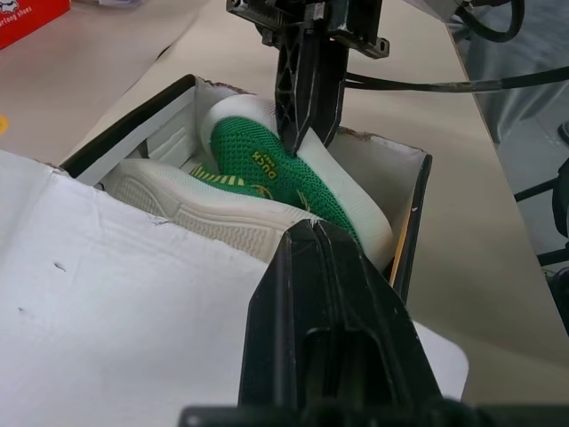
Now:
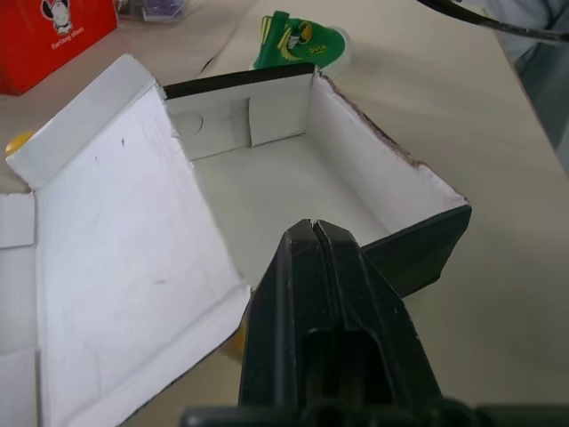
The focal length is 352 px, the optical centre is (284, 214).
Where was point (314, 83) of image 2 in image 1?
moved
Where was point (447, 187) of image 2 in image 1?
moved
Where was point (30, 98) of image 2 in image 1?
out of view
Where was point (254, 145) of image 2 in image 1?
hidden
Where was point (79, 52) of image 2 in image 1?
[27, 33]
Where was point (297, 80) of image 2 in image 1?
moved
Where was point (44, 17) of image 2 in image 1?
out of view
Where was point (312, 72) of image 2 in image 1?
moved
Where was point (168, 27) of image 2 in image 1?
[125, 12]
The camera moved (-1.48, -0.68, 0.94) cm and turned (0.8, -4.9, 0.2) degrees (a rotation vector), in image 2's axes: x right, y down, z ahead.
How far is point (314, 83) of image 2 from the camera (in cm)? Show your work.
Match in image 1: it moved, so can't triangulate
Depth by eye ≈ 25.1 cm
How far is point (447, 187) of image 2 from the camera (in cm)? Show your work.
Match in image 1: it moved, so can't triangulate
Depth by eye ≈ 16.8 cm
